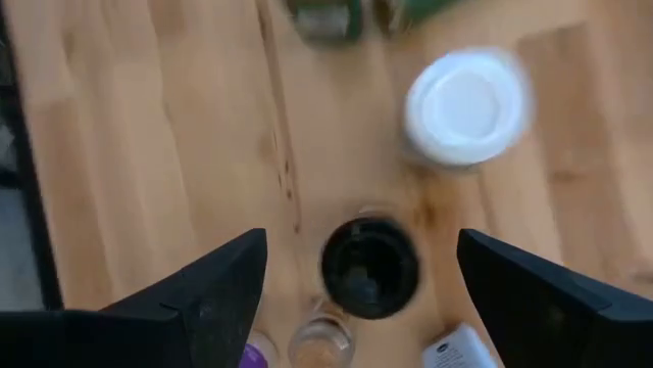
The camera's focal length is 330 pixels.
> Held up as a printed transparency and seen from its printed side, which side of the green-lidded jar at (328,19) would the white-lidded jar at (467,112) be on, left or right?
right
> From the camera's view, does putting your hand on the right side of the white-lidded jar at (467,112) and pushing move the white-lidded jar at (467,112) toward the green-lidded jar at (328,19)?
yes
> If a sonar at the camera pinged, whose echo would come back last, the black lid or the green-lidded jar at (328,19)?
the green-lidded jar
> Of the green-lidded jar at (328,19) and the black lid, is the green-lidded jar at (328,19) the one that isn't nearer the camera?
yes
